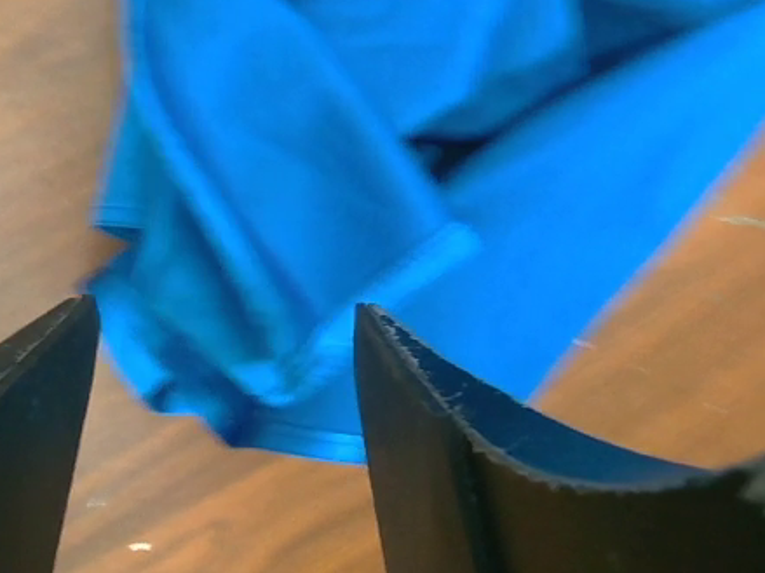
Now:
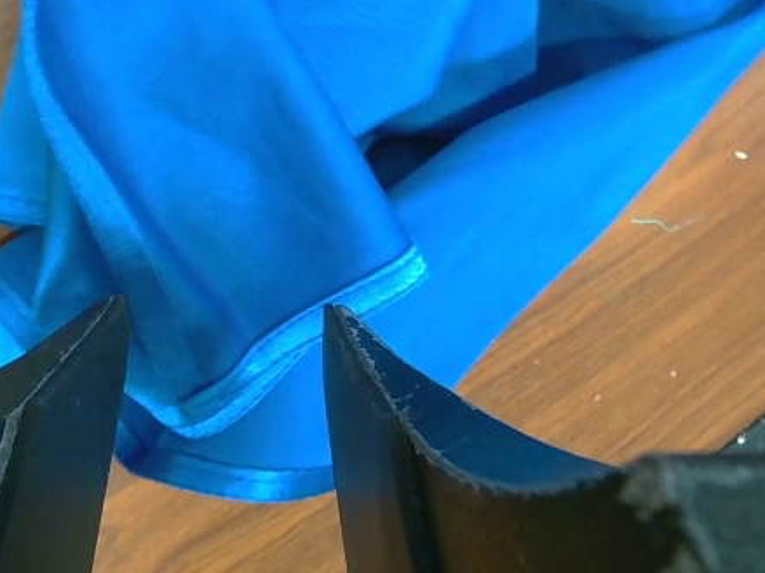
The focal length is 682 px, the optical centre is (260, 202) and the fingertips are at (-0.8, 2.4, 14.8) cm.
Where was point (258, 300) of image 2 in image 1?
[326, 279]
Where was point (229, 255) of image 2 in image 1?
[300, 242]
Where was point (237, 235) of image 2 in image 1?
[307, 226]
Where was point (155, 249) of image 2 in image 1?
[241, 238]
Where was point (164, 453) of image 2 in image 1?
[263, 424]
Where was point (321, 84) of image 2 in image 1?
[369, 96]
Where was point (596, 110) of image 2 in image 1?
[630, 96]
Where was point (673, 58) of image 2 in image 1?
[700, 40]
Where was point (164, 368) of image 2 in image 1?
[251, 344]
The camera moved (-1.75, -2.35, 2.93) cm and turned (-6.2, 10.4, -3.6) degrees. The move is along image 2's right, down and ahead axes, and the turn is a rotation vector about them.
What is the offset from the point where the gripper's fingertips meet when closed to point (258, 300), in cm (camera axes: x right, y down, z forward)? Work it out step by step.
Same point in image 1: (326, 279)
Lens distortion: small
Without the rotation = (326, 279) rotated by (6.2, -10.4, 3.6) degrees = (199, 205)
Parallax in y = 205 - 300 = -95 px
Pixels from centre = 205 - 202 = 3 px
Depth = (focal length * move down - pixels from centre * move ahead) / parallax = (682 * (-2.35) - 3 * 2.93) / (-95) = (-1602.7 - 8.79) / (-95) = -1611.49 / (-95) = 17.0 cm
Right of the camera = (x - centre x) * depth / focal length = (258 - 260) * 17.0 / 682 = 0.0 cm
Down from the camera = (y - centre y) * depth / focal length = (300 - 202) * 17.0 / 682 = 2.4 cm
Offset = (right, down, depth) - fingertips = (0.0, 2.4, 17.0) - (-0.8, 2.4, 14.8) = (0.8, 0.0, 2.2) cm
Between the fingers? maybe
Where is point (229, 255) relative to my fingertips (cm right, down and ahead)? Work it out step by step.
Same point in image 1: (300, 242)
Lens distortion: small
Without the rotation = (300, 242) rotated by (6.2, -10.4, 3.6) degrees = (175, 167)
Parallax in y = 167 - 255 = -88 px
Pixels from centre = 167 - 202 = -35 px
Depth = (focal length * move down - pixels from centre * move ahead) / parallax = (682 * (-2.35) - (-35) * 2.93) / (-88) = (-1602.7 - (-102.55)) / (-88) = -1500.15 / (-88) = 17.0 cm
Right of the camera = (x - centre x) * depth / focal length = (229 - 260) * 17.0 / 682 = -0.8 cm
Down from the camera = (y - centre y) * depth / focal length = (255 - 202) * 17.0 / 682 = 1.3 cm
Offset = (right, down, depth) - fingertips = (-0.8, 1.3, 17.0) - (-0.8, 2.4, 14.8) = (0.0, -1.1, 2.2) cm
Between the fingers? no
